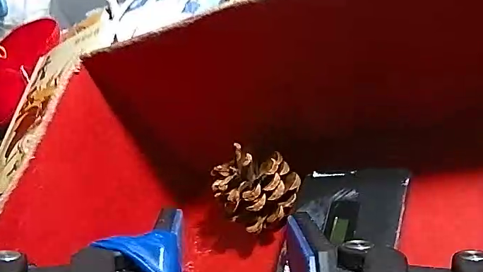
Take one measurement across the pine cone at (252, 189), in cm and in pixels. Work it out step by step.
Actual span ~ 4.7 cm
Endpoints: (229, 217), (282, 155)
Span in the image = sqrt((282 - 229)**2 + (217 - 155)**2) = 82 px
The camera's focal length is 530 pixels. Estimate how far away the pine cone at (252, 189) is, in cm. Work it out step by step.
Depth = focal length * actual span / span in the image = 530 * 4.7 / 82 = 30.4 cm
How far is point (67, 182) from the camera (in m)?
0.282
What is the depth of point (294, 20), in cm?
25.5
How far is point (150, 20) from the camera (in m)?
0.608
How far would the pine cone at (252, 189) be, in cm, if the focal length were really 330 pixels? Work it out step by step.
Depth = focal length * actual span / span in the image = 330 * 4.7 / 82 = 18.9 cm
